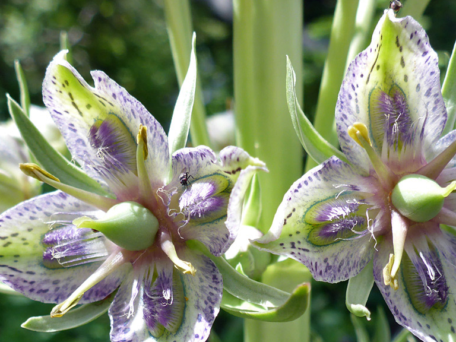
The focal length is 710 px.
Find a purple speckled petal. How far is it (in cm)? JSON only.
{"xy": [393, 94], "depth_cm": 8.1}
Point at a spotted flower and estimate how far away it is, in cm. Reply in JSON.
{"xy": [420, 192], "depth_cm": 7.7}
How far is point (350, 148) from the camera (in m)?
0.08
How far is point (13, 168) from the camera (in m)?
0.10
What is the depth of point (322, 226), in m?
0.08
